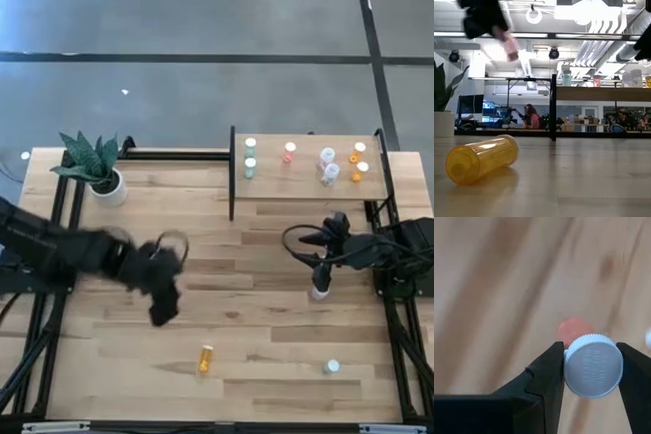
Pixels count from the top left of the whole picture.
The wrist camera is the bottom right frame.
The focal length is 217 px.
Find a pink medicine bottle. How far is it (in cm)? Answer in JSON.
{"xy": [591, 364], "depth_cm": 8.8}
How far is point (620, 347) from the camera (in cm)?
9.9
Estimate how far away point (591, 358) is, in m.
0.087
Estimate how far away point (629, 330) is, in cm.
27.6
